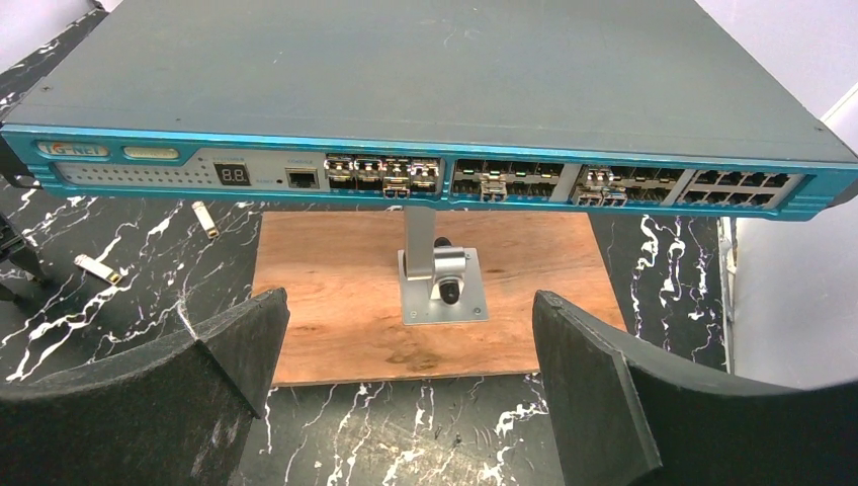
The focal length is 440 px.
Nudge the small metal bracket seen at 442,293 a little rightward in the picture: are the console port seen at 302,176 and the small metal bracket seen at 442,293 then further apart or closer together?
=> further apart
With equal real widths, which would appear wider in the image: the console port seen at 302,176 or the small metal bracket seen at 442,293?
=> the console port
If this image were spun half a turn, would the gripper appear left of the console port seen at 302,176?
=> yes
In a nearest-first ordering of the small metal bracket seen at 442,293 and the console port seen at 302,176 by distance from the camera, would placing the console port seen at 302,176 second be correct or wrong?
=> wrong
